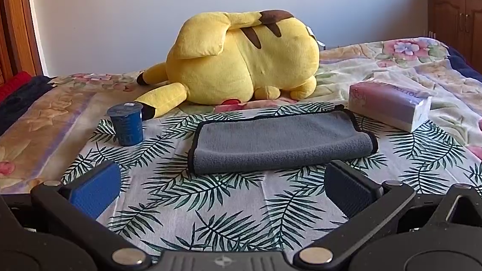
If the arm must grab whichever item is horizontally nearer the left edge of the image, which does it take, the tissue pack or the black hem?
The black hem
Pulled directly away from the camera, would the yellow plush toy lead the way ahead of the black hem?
Yes
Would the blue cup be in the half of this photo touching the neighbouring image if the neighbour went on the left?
Yes
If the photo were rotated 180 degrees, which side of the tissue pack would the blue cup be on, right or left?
Right
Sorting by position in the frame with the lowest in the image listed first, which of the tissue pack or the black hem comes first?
The black hem
